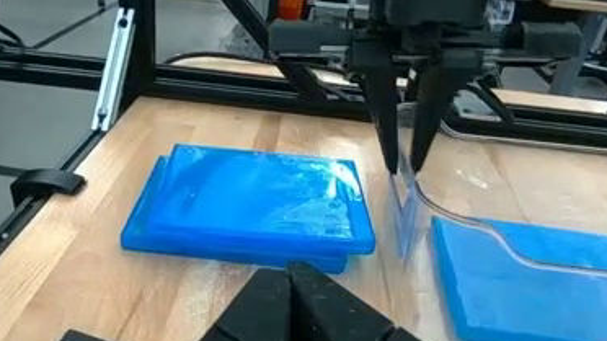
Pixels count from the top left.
Checking: how far is the spot at pixel (64,328) from my camera right now?
A) 67.8 centimeters
B) 31.6 centimeters
C) 21.6 centimeters
D) 46.3 centimeters
B) 31.6 centimeters
Which of the spot at pixel (72,201) and the spot at pixel (361,172) is at the greater distance from the camera?
A) the spot at pixel (72,201)
B) the spot at pixel (361,172)
B) the spot at pixel (361,172)
does the spot at pixel (434,4) sit closer to the lens than the spot at pixel (167,128) does
A) No
B) Yes
B) Yes
At what distance from the camera does the spot at pixel (180,211) appear?
A) 40.9 centimeters
B) 28.9 centimeters
A) 40.9 centimeters
From this vantage point, how far off is the spot at pixel (239,268)?
A) 39.4 centimeters
B) 19.3 centimeters
A) 39.4 centimeters
The spot at pixel (239,268) from the spot at pixel (434,4), distance?
A) 42.2 centimeters
B) 80.1 centimeters
C) 22.3 centimeters
C) 22.3 centimeters
